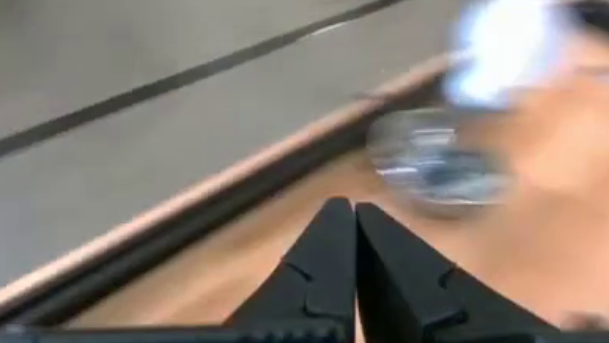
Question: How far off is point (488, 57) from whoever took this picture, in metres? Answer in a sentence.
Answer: The depth is 0.30 meters.

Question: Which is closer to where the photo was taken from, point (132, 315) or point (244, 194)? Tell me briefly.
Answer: Point (132, 315), it seems.

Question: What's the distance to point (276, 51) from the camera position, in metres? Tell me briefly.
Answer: Estimated at 1.96 meters.

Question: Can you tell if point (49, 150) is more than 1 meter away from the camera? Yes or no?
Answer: Yes.

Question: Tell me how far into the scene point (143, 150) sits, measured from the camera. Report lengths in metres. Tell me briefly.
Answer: Close to 1.50 meters.

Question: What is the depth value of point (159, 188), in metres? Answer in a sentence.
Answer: It's 1.42 meters away.

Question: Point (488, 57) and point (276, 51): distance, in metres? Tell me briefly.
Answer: Close to 1.72 meters.

